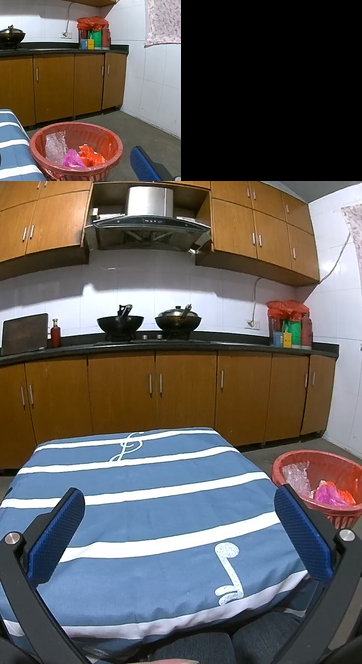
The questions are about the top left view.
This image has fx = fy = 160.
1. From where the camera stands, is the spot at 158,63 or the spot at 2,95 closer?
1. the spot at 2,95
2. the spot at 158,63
1
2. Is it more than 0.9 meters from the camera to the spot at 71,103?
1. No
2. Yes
2
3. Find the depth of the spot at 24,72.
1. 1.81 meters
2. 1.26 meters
2
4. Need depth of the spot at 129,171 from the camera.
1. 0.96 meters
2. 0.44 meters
1
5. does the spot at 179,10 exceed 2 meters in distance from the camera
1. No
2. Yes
1
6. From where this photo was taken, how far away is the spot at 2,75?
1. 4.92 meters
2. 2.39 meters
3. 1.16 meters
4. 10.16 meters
3
